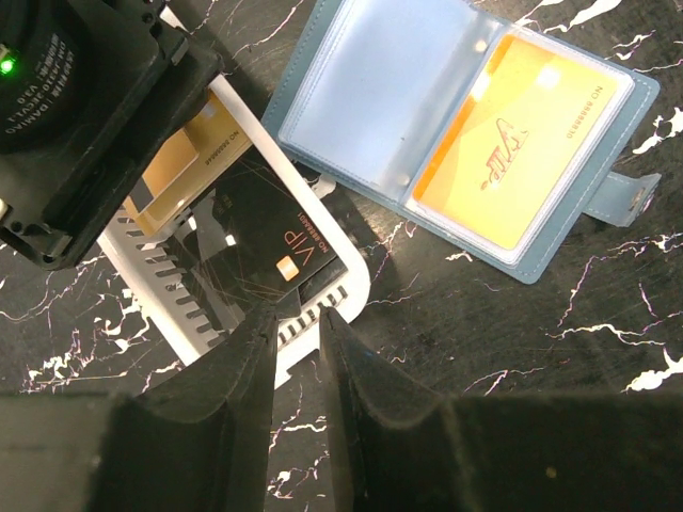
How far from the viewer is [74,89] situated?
131 millimetres

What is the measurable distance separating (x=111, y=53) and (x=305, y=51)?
107 mm

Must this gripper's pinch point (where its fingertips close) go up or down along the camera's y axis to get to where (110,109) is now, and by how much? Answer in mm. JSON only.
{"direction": "up", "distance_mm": 66}

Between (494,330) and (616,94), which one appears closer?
(616,94)

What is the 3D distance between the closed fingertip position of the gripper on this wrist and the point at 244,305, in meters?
0.10

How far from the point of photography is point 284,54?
0.25 m

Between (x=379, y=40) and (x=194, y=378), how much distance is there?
0.621 ft

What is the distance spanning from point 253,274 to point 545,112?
0.16 metres

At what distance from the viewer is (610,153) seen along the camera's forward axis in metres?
0.21

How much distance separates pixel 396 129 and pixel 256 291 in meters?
0.11

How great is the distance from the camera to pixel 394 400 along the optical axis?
7.5cm

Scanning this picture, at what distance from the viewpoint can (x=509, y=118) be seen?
21.9 centimetres

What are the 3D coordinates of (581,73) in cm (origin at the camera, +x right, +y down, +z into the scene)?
(10.5, -8.1, 21.2)

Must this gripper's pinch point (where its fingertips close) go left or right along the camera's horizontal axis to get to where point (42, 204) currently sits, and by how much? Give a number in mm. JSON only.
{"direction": "left", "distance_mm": 80}

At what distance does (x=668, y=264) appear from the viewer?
21.9 centimetres

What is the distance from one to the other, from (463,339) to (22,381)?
0.984 ft

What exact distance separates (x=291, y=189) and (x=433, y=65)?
0.296ft

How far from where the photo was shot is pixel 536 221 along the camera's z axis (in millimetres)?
220

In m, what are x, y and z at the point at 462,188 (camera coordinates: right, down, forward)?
(0.057, -0.032, 0.225)

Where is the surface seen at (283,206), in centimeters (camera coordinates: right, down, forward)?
(-3.0, -2.6, 23.8)

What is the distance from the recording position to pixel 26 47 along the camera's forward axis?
107 mm

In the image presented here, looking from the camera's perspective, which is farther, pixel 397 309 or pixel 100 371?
pixel 100 371

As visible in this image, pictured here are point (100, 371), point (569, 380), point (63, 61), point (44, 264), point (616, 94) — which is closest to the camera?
point (63, 61)

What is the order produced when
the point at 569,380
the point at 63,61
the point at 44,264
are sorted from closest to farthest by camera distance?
1. the point at 63,61
2. the point at 44,264
3. the point at 569,380

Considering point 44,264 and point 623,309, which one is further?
point 623,309

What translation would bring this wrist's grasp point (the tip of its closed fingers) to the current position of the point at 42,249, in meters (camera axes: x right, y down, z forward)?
(-0.085, -0.021, -0.003)

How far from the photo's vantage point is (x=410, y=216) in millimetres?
235
